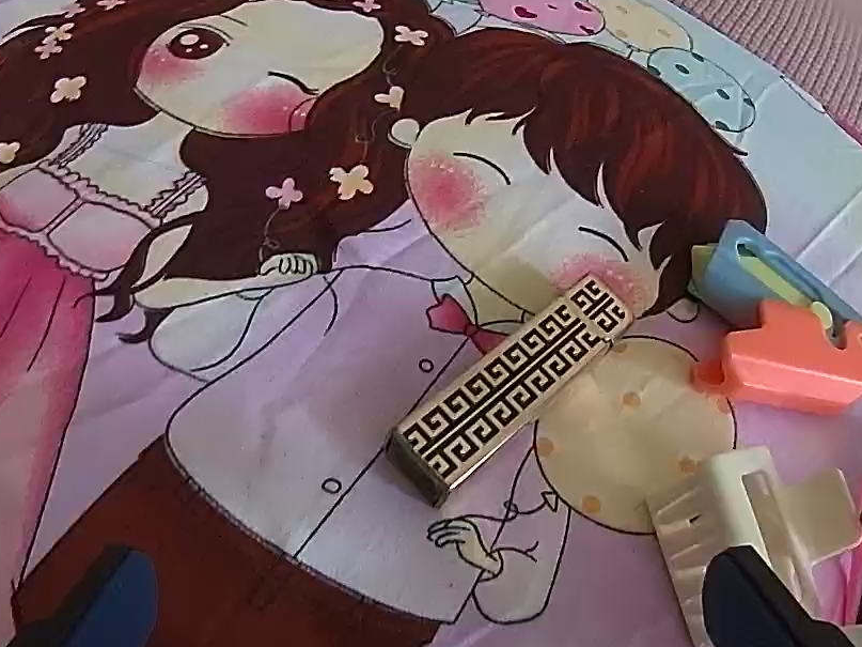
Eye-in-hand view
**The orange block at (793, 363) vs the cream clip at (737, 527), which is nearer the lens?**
the cream clip

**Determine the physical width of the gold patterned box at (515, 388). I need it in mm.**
20 millimeters

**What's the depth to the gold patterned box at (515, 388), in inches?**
6.4 inches

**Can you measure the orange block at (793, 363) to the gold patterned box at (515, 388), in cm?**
8.9 centimeters

